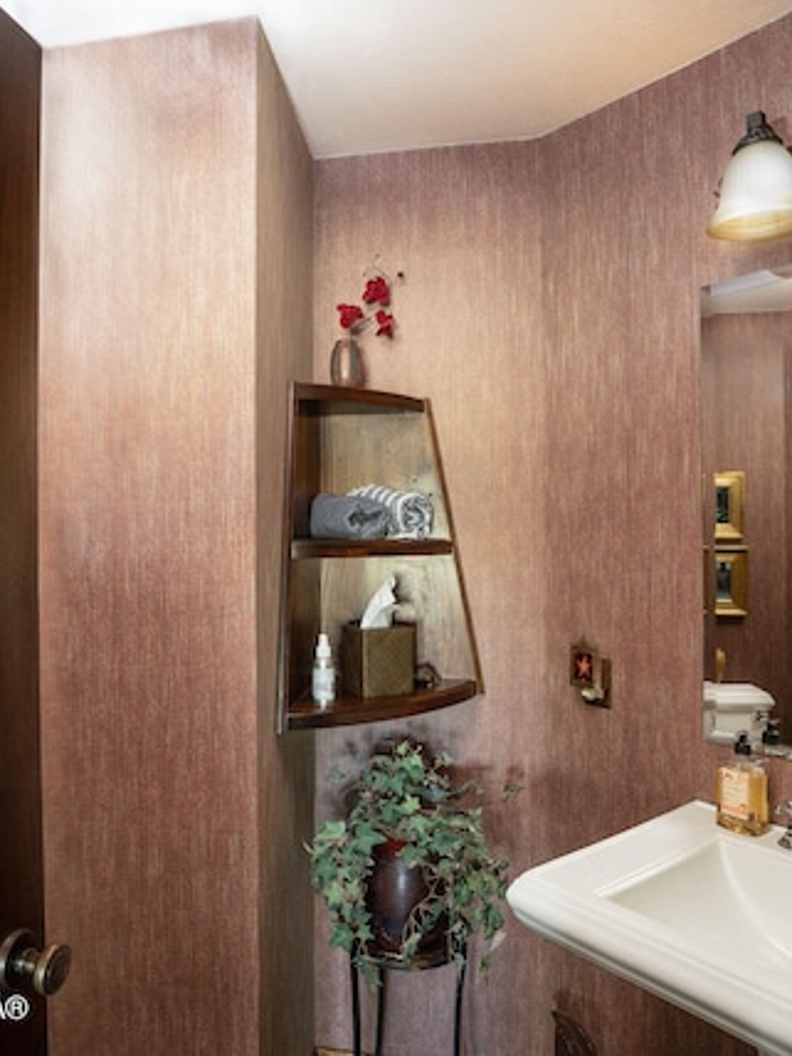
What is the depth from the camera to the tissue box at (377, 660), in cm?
159.1
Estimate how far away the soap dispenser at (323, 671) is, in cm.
153.5
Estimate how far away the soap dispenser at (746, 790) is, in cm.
131.0
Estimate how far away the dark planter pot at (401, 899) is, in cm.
152.4
